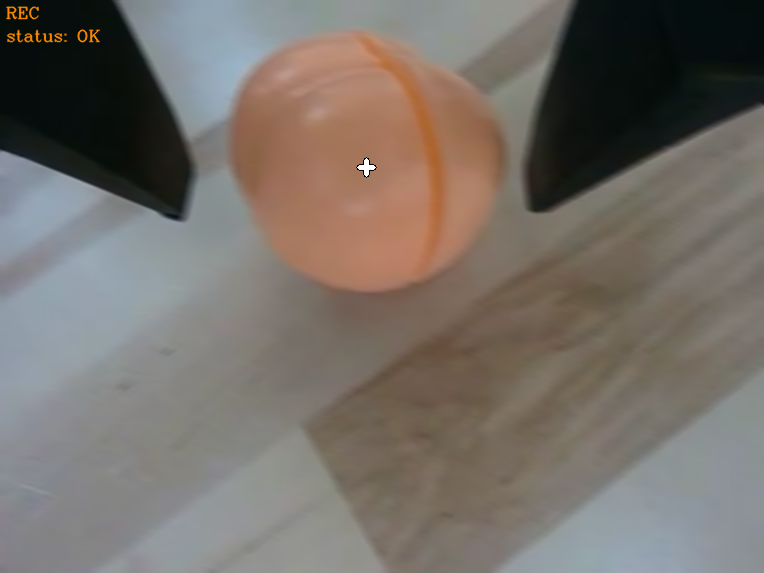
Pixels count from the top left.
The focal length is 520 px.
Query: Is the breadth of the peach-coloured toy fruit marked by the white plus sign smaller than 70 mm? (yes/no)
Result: yes
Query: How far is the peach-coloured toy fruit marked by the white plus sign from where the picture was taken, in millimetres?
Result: 86
